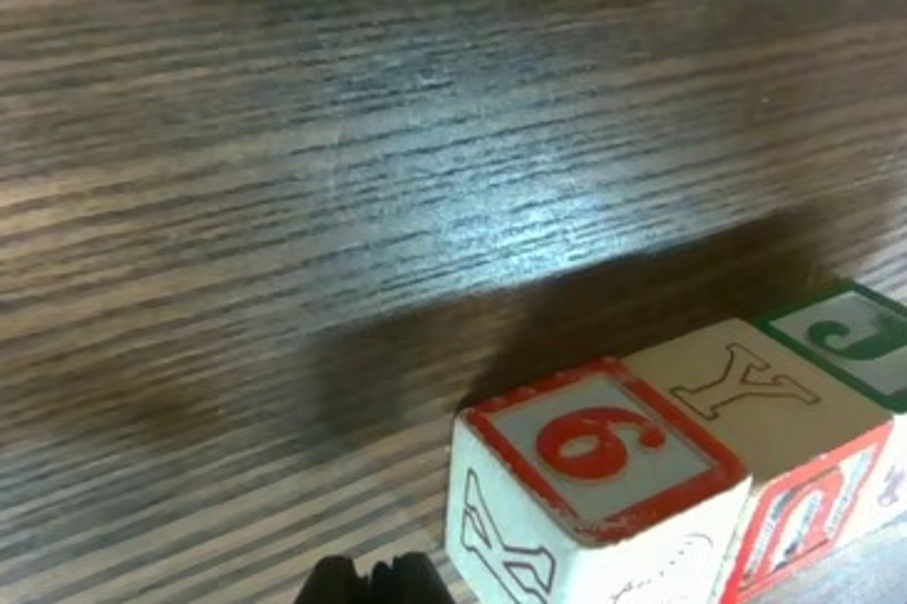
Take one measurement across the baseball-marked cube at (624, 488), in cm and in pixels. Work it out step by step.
Real span: about 4.1 cm
Endpoints: (468, 583), (711, 437)
Span in pixels = sqrt((711 - 468)^2 + (583 - 437)^2) = 283 px
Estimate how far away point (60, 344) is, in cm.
8.0
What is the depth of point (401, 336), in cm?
10.2
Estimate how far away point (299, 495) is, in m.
0.108
